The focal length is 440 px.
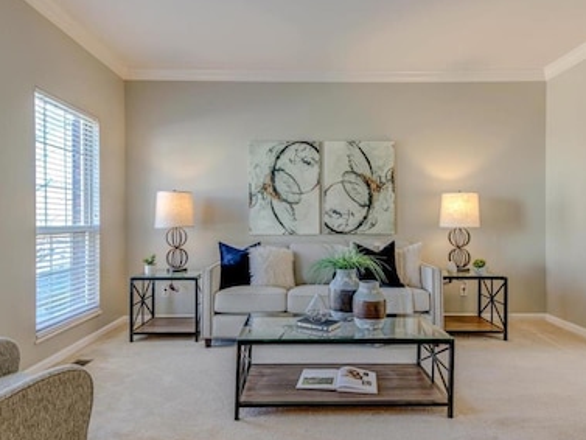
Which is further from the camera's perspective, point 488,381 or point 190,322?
point 190,322

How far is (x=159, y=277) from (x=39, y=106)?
64.0 inches

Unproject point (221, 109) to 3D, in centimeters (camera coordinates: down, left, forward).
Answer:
(-115, 74, 456)

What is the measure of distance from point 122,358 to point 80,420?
200 cm

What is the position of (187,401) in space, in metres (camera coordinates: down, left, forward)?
(1.07, 0.62, 2.62)

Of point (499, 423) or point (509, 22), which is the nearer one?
point (499, 423)

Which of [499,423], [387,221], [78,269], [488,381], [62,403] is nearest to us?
[62,403]

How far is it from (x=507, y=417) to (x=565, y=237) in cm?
255

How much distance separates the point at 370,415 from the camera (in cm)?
239

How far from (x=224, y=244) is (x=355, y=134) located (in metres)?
1.75

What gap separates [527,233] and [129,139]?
427 centimetres

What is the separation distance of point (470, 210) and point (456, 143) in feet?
2.72

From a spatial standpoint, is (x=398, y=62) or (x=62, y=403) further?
(x=398, y=62)

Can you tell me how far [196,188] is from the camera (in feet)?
15.1

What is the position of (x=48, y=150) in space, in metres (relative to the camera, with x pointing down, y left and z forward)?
(-0.52, 1.81, 3.31)

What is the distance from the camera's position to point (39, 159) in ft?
10.5

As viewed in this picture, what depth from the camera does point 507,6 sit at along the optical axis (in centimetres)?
304

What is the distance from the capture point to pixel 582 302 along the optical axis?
12.9ft

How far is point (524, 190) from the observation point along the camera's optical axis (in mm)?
4489

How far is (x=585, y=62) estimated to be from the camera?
385 centimetres

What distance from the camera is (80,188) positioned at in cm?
379

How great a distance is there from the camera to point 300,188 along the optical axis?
4505mm

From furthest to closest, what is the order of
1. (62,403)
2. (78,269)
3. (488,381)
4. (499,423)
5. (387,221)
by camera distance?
(387,221) > (78,269) > (488,381) > (499,423) > (62,403)
